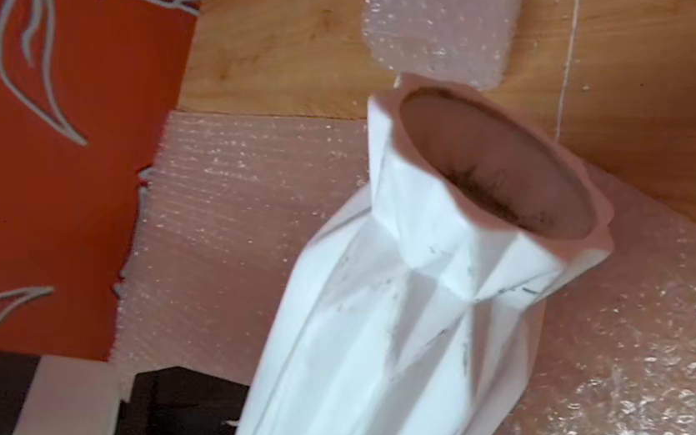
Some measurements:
> If I'm looking through this camera, how far away is the point at x=106, y=35 (centimetres)? A rough figure will do.
77
> If I'm looking through this camera, how far away is the point at x=673, y=418 (centimetres)? A rough figure will do.
20
> If I'm looking through this camera, how far away is the point at x=30, y=425 (centimetres)? A rough figure will do.
18
> If I'm looking through this camera, how far away is the point at x=345, y=366 (centimetres)? A rough figure will do.
14
> If I'm looking through this camera, how far away is the point at x=478, y=55 (centimetres)? A rough figure will do.
32
